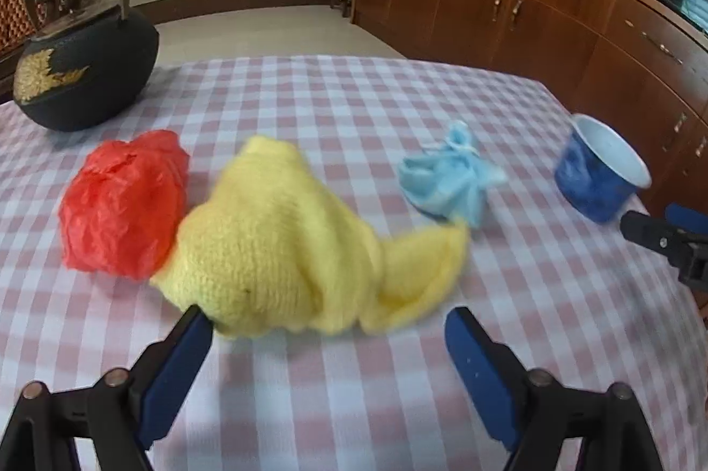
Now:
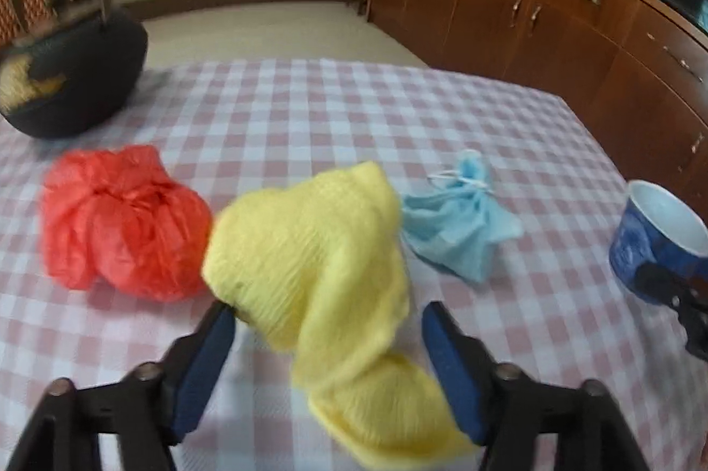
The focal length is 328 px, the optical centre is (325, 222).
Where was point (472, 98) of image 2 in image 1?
[458, 84]
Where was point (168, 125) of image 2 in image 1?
[182, 113]
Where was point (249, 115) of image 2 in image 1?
[258, 103]
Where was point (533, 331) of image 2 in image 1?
[527, 272]
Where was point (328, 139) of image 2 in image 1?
[331, 120]
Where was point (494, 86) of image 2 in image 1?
[477, 73]
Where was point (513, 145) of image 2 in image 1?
[497, 122]
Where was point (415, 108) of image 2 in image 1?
[406, 93]
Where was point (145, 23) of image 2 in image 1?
hidden
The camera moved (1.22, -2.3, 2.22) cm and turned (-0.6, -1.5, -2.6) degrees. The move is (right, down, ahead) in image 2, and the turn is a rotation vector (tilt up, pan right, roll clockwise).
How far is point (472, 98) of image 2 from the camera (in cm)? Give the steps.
In image 1: (458, 84)
Lens distortion: too large to triangulate
Estimated depth ≈ 28.2 cm
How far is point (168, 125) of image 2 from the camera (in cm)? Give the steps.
In image 1: (182, 113)
Lens distortion: too large to triangulate
Estimated depth ≈ 21.8 cm
